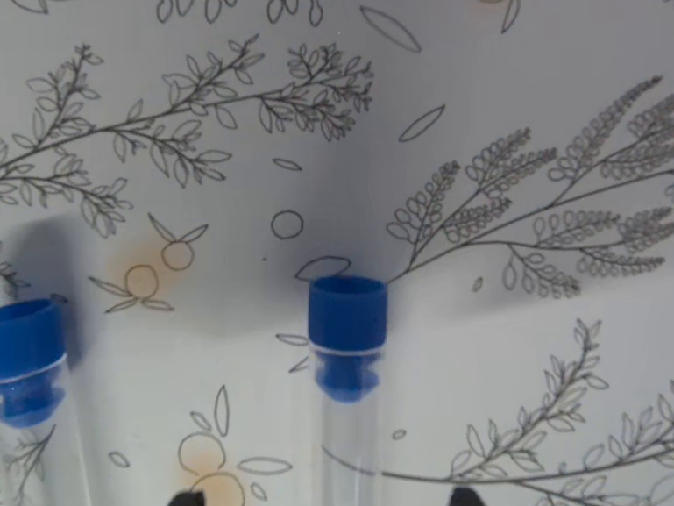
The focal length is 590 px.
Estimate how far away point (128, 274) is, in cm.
12.0
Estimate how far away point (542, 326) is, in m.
0.12
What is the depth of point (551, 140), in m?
0.12
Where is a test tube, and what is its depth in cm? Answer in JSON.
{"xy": [13, 334], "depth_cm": 10.7}
